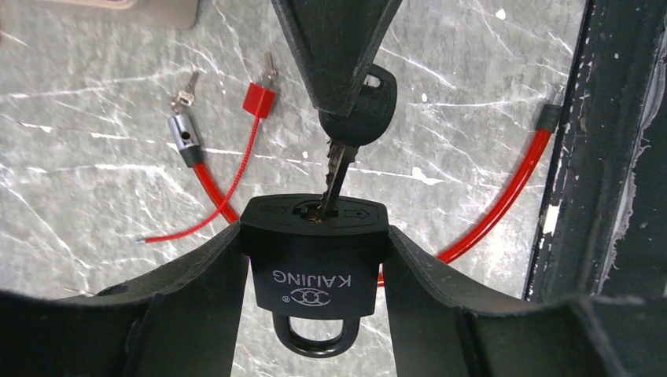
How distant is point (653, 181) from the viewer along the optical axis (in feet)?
1.053

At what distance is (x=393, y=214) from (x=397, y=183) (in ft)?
0.113

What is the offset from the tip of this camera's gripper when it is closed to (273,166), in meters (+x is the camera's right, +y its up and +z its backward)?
(-0.063, 0.045, -0.247)

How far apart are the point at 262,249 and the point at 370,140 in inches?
2.26

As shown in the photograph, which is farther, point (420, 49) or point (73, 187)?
point (73, 187)

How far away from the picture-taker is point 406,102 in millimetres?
360

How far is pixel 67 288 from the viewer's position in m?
0.476

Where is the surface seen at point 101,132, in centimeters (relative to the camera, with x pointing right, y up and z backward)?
(-29.8, 7.5, -43.4)

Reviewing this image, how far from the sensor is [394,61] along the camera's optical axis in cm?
35.7

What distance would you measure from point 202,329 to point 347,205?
0.226ft

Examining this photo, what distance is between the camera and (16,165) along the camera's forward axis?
46.5cm

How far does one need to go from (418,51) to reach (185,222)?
341 mm

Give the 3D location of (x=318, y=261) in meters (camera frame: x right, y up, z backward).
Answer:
(-0.005, -0.026, -0.126)

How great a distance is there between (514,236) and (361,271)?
11.47 inches

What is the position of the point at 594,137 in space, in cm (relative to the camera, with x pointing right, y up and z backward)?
(25.7, 5.2, -33.0)

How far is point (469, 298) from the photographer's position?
0.071 metres

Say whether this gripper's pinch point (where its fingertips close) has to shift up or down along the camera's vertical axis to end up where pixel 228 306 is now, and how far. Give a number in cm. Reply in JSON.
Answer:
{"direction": "down", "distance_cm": 1.9}

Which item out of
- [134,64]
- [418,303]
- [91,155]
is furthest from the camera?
[91,155]

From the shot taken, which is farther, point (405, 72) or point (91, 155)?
point (91, 155)

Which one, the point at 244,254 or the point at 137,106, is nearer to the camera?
the point at 244,254

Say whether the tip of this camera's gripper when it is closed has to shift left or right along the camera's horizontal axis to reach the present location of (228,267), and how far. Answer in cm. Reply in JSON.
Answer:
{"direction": "left", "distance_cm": 2.7}

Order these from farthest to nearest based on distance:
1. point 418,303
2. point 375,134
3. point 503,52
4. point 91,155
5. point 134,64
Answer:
point 91,155 → point 134,64 → point 503,52 → point 375,134 → point 418,303

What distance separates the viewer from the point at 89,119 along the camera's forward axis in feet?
1.427

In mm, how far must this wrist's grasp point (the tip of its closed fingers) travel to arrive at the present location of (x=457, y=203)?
256

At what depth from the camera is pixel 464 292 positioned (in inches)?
3.02

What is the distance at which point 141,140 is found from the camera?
1.393 ft

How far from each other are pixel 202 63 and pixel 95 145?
0.609 feet
